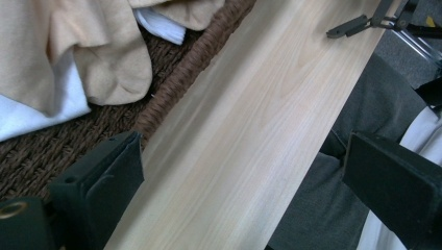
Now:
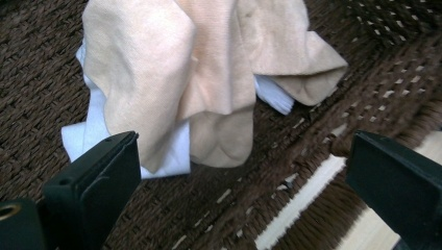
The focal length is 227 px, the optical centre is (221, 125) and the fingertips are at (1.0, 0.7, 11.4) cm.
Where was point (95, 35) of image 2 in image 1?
out of view
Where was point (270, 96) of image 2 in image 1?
[160, 29]
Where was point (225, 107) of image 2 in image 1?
[99, 37]
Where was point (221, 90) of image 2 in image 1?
[86, 18]
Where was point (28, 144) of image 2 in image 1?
out of view
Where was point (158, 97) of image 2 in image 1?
out of view
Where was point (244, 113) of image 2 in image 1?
[137, 49]
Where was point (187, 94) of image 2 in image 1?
[53, 29]
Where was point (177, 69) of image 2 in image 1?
out of view
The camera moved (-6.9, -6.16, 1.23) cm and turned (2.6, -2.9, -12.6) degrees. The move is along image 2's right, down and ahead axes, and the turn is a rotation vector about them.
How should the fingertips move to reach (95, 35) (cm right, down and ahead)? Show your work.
Same point in image 1: out of view, so can't triangulate
Estimated depth ≈ 12.5 cm
Right of the camera = (x - centre x) × depth / focal length = (95 - 221) × 12.5 / 227 = -6.9 cm
Down from the camera = (y - centre y) × depth / focal length = (35 - 125) × 12.5 / 227 = -5.0 cm
Offset = (right, down, depth) - fingertips = (-6.9, -5.0, 12.5) - (1.0, 0.7, 11.4) = (-7.9, -5.7, 1.1) cm
Between the fingers? no
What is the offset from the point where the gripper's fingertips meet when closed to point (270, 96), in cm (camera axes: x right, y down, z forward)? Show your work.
Same point in image 1: (160, 29)
Lens distortion: small
With the camera's turn undone = (160, 29) rotated by (-2.6, 2.9, 12.6) degrees = (194, 32)
Shift in x = 194 - 270 = -76 px
Pixels from centre = 194 - 221 = -27 px
Depth = (focal length × move right - pixels from centre × move ahead) / shift = (227 × (-6.9) - (-27) × 1.23) / (-76) = (-1566.3 - (-33.21)) / (-76) = -1533.09 / (-76) = 20.2 cm
Right of the camera = (x - centre x) × depth / focal length = (270 - 221) × 20.2 / 227 = 4.4 cm
Down from the camera = (y - centre y) × depth / focal length = (96 - 125) × 20.2 / 227 = -2.6 cm
Offset = (right, down, depth) - fingertips = (4.4, -2.6, 20.2) - (1.0, 0.7, 11.4) = (3.4, -3.3, 8.8) cm
Between the fingers? no
